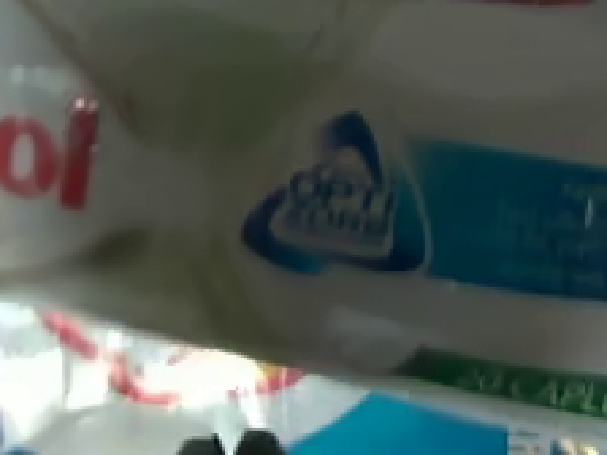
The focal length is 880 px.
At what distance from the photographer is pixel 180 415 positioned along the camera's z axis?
0.140m

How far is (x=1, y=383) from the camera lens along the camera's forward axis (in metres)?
0.137

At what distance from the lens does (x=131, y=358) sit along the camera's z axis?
0.136 meters

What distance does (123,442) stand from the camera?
0.141 m

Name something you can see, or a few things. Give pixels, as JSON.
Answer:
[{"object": "white Panadol box", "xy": [182, 158]}]

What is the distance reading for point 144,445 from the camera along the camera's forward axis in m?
0.142
